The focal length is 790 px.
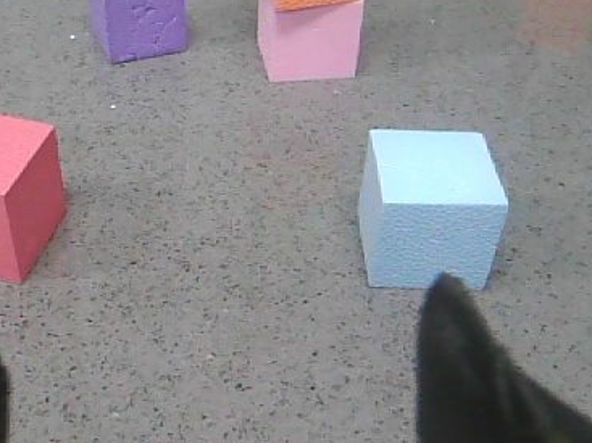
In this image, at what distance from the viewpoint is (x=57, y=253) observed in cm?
41.8

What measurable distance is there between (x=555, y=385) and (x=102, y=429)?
0.21 meters

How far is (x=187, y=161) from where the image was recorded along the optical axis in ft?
1.59

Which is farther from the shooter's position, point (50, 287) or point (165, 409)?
point (50, 287)

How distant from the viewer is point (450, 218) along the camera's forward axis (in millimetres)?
386

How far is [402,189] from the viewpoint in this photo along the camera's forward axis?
386 mm

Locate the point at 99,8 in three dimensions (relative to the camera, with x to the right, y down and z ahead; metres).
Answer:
(-0.140, -0.152, 0.553)

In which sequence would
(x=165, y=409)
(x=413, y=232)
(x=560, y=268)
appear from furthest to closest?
(x=560, y=268) → (x=413, y=232) → (x=165, y=409)

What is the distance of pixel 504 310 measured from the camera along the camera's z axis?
411 mm

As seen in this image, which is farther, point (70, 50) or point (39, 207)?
point (70, 50)

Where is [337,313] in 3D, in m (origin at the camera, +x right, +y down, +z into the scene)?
(0.021, 0.046, 0.401)

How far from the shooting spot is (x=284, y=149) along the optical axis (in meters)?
0.50

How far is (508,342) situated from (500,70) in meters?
0.26

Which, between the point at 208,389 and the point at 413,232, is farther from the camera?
the point at 413,232

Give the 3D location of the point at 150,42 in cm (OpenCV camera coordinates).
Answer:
(-10.6, -13.1, 56.8)

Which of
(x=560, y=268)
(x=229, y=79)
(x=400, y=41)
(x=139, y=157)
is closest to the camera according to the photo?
(x=560, y=268)

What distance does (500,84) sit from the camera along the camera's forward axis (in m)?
0.58

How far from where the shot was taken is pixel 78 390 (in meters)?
0.35

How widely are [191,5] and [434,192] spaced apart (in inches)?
13.38

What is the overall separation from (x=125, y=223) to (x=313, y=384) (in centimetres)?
14.6

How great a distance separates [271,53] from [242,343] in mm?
242

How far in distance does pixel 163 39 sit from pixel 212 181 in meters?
0.15

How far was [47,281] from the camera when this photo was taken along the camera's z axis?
0.40 meters
